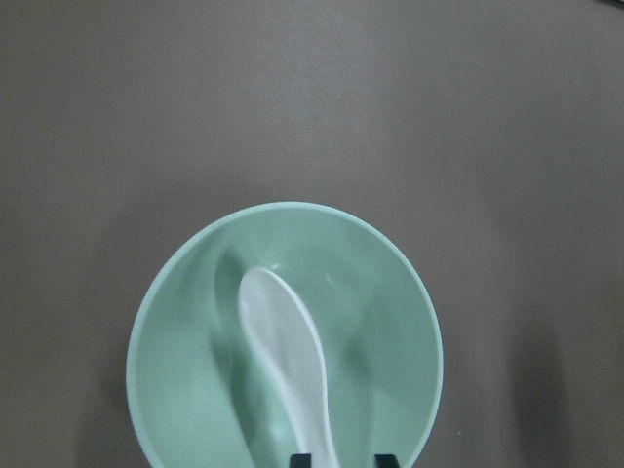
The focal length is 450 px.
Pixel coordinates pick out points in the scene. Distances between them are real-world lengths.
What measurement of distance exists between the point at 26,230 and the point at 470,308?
0.819ft

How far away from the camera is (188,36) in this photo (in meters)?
0.262

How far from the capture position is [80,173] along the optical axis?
22.9cm

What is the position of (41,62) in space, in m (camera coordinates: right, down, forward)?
(-0.140, -0.090, 0.234)

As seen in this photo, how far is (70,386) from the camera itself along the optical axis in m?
0.208

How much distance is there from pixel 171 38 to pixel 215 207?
102 mm

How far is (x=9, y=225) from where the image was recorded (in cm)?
21.4

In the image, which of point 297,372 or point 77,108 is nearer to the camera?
point 297,372

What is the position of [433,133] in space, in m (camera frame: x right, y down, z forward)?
(0.081, -0.069, 0.304)

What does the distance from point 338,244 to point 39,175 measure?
151mm

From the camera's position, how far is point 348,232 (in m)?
0.212

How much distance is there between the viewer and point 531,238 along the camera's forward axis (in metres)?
0.312

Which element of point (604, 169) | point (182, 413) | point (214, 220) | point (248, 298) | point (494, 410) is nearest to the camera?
point (182, 413)

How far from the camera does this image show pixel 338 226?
211mm

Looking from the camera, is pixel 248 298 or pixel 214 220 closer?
pixel 248 298

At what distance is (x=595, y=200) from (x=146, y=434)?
33.8 centimetres

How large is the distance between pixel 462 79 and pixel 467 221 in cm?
10.5

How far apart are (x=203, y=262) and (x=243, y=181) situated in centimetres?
6.8

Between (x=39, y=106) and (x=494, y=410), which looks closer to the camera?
(x=39, y=106)

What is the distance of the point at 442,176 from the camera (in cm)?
29.8

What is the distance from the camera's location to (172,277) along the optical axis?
0.188 m

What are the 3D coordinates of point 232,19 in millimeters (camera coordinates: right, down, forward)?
(-48, -131, 274)

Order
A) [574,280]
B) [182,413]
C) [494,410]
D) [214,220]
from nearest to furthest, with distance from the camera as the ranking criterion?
[182,413] → [214,220] → [494,410] → [574,280]
